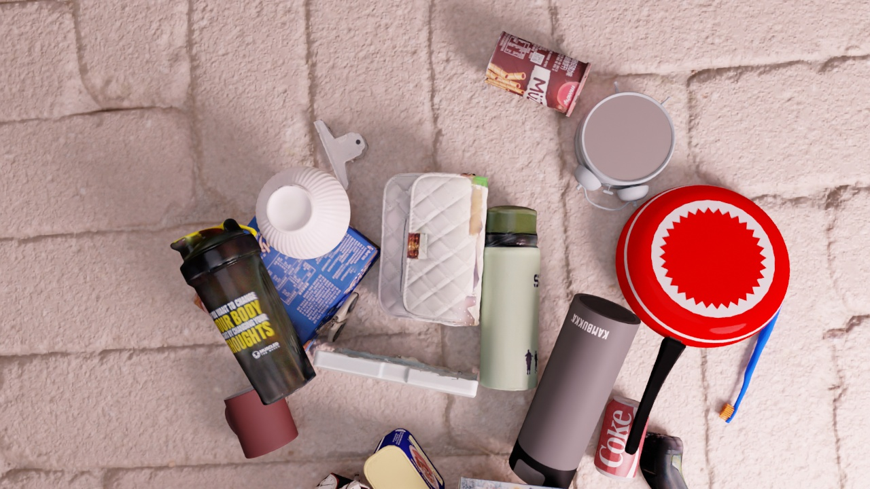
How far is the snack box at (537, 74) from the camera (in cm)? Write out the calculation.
Edges: (492, 54), (581, 90)
True size across the view ≈ 12.4 cm
Apparent size = sqrt((581 - 492)^2 + (90 - 54)^2) = 96 px
Focal length ≈ 620 px
Depth = focal length * true size / apparent size = 620 * 12.4 / 96 = 80.1 cm
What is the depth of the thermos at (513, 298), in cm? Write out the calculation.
Edges: (512, 206), (508, 390)
True size across the view ≈ 23.8 cm
Apparent size = sqrt((512 - 508)^2 + (390 - 206)^2) = 184 px
Depth = focal length * true size / apparent size = 620 * 23.8 / 184 = 80.2 cm
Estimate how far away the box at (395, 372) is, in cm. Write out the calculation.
Edges: (312, 353), (478, 386)
True size across the view ≈ 21.3 cm
Apparent size = sqrt((478 - 312)^2 + (386 - 353)^2) = 169 px
Depth = focal length * true size / apparent size = 620 * 21.3 / 169 = 78.1 cm
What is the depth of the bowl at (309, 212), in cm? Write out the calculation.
Edges: (255, 212), (351, 212)
True size across the view ≈ 11.7 cm
Apparent size = 351 - 255 = 96 px
Depth = focal length * true size / apparent size = 620 * 11.7 / 96 = 75.6 cm
